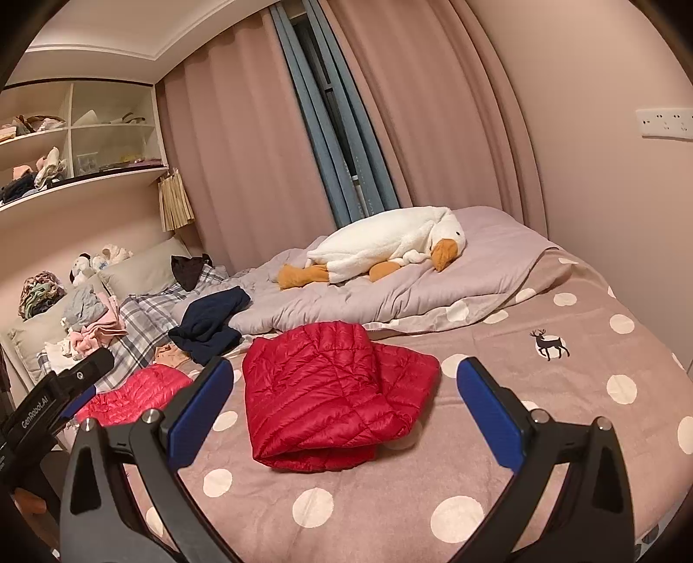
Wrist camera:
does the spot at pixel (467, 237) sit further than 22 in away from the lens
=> yep
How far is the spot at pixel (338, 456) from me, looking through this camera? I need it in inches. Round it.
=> 13 in
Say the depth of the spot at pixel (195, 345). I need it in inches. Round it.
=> 33 in
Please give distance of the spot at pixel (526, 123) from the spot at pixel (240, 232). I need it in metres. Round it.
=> 1.99 m
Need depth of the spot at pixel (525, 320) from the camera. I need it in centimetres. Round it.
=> 50 cm
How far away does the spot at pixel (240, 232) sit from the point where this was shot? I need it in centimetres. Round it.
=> 170 cm
